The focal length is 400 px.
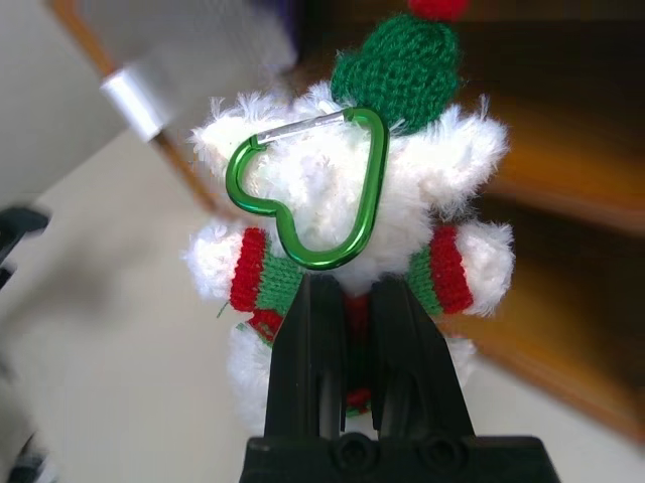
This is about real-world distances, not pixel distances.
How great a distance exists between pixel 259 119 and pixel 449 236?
0.056m

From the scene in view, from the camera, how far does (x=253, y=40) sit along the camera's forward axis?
0.204 m

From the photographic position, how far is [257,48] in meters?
0.206

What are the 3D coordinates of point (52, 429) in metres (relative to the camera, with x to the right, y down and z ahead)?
(-0.241, 0.171, 0.357)

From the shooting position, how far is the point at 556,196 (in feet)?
0.491

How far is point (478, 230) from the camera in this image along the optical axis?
9.5cm

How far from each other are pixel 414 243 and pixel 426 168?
0.056ft

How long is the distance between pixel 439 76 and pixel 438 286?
4.7 centimetres

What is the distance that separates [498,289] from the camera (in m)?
0.095

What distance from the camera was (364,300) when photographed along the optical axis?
91mm

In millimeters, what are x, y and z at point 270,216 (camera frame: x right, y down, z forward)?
(-11, -6, 94)

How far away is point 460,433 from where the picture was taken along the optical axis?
6.4 centimetres

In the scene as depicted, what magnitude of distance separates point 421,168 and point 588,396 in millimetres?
233

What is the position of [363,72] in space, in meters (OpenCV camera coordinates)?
(0.010, -0.036, 0.086)

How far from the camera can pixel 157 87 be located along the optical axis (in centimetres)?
31.4

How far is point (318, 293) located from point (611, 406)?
0.239 metres

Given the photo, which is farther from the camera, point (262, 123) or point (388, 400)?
point (262, 123)

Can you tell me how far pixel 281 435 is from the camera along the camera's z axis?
0.065 m

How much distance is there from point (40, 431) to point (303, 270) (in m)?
0.400
